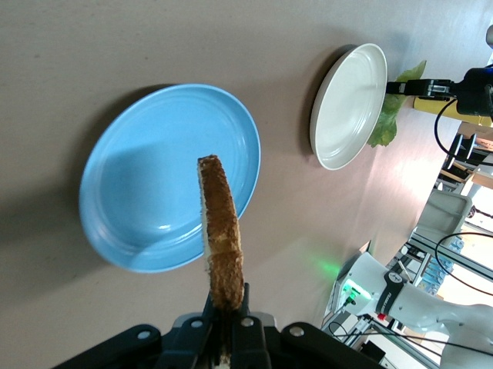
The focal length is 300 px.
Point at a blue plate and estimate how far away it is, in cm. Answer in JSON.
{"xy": [139, 200], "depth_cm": 28.8}
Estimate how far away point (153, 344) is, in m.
0.11
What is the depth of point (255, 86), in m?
0.34
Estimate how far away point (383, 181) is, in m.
0.80
